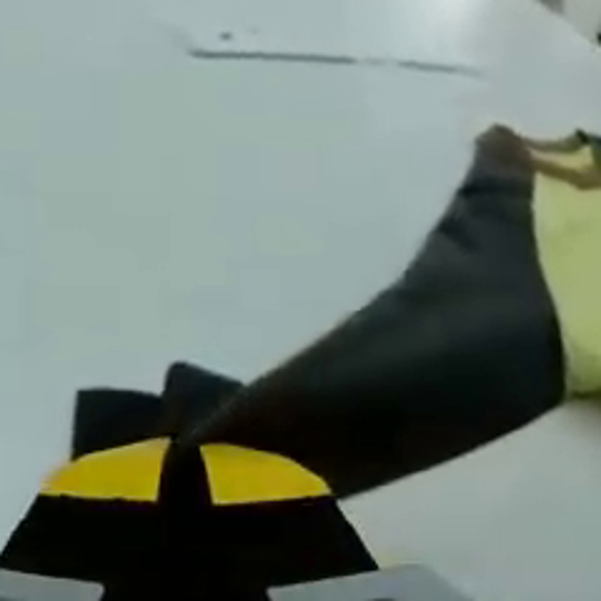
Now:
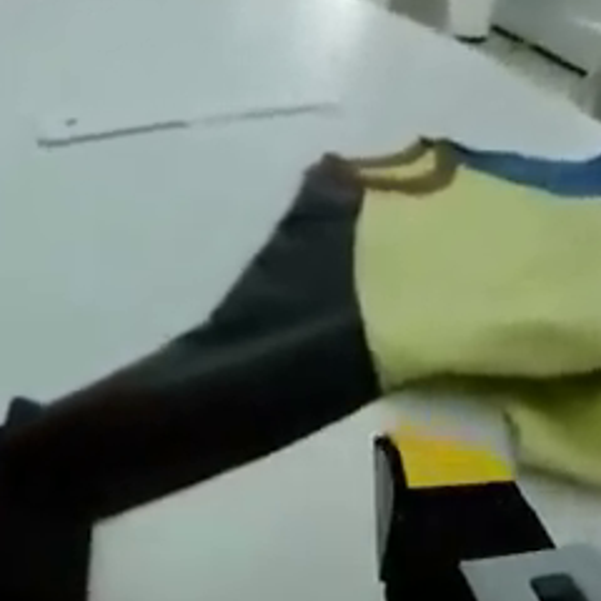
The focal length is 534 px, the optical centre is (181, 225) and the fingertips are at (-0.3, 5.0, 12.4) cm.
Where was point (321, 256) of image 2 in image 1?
[505, 236]
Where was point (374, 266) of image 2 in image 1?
[556, 258]
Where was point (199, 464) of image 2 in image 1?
[403, 459]
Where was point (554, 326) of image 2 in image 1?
out of view
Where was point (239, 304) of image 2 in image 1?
[430, 270]
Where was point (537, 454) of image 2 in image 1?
out of view
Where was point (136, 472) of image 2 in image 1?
[339, 464]
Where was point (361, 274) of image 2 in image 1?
[547, 264]
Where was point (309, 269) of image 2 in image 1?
[494, 247]
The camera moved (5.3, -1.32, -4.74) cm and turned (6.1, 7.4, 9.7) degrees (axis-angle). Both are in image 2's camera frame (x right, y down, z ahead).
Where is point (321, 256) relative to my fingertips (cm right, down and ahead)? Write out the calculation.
In image 1: (505, 236)
Lens distortion: too large to triangulate
Depth ≈ 30.2 cm
Right of the camera ≈ 8.1 cm
Down from the camera ≈ 1.8 cm
From the fingertips = (right, down, depth) - fingertips = (8.1, 1.8, 30.2) - (-0.3, 5.0, 12.4) = (8.4, -3.2, 17.8) cm
Would closing now pinch that exact spot? no
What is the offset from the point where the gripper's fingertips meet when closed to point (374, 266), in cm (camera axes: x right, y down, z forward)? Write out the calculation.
In image 1: (556, 258)
Lens distortion: too large to triangulate
Depth ≈ 29.7 cm
Right of the camera ≈ 11.3 cm
Down from the camera ≈ 2.4 cm
From the fingertips = (right, down, depth) - fingertips = (11.3, 2.4, 29.7) - (-0.3, 5.0, 12.4) = (11.6, -2.6, 17.3) cm
Would closing now pinch that exact spot? no
